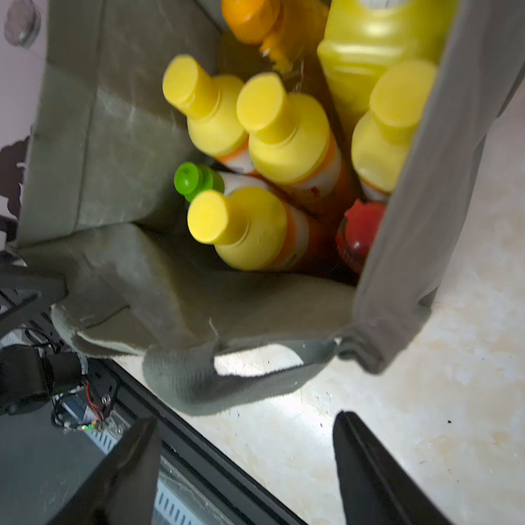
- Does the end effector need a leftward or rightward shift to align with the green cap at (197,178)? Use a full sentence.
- Relative to my fingers, the green cap at (197,178) is on my left.
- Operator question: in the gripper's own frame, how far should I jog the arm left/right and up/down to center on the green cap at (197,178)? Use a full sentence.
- Aligning the claw with the green cap at (197,178) in the end effector's frame takes 3.5 cm to the left and 4.0 cm up.
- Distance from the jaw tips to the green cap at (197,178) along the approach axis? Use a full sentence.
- In the gripper's forward direction, the gap from the tips to the green cap at (197,178) measures 14.7 cm.
